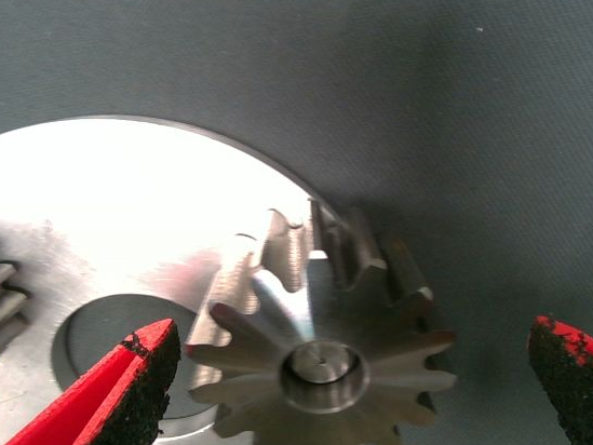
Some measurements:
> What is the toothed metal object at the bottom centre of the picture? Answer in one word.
Gear
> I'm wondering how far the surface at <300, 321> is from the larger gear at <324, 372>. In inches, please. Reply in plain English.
The segment joining the larger gear at <324, 372> and the surface at <300, 321> has a length of 0.6 inches.
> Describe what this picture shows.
A metal gear with a hole in its centre stands by a shiny round plate on a dark surface, with red and black gripper fingers at the sides.
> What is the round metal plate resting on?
The round metal plate is resting on a dark, textured surface.
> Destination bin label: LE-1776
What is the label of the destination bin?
The destination bin label is LE-1776.
